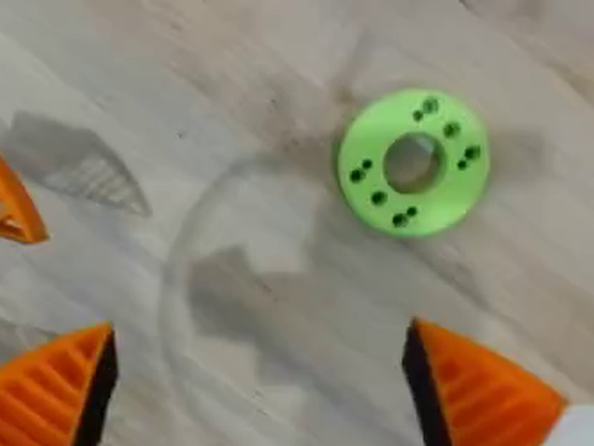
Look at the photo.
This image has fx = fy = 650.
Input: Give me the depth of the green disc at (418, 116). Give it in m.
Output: Roughly 0.390 meters.
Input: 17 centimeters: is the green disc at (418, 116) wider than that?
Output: no
